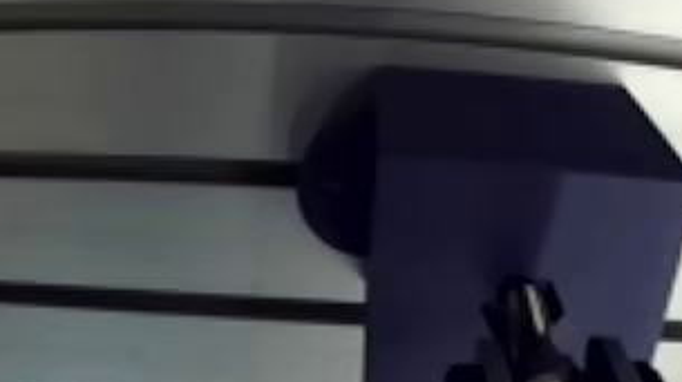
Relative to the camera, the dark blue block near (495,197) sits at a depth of 190 mm.
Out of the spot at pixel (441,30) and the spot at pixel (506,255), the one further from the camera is the spot at pixel (441,30).
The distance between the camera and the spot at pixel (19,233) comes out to 280 mm.
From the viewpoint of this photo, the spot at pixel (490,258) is 197 mm away.
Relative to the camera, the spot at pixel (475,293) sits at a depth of 201 mm.
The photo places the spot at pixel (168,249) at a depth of 280 mm.
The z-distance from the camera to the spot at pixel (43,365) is 304 mm.
